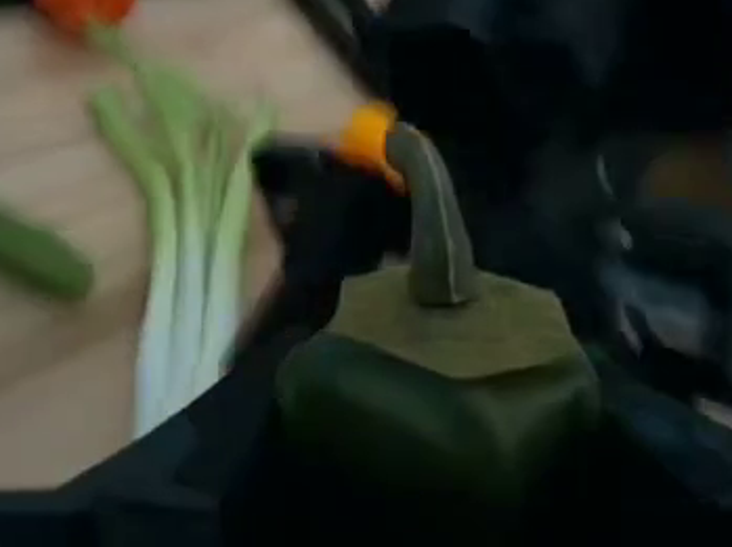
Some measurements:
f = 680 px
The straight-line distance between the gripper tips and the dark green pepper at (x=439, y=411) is 3.5 cm.
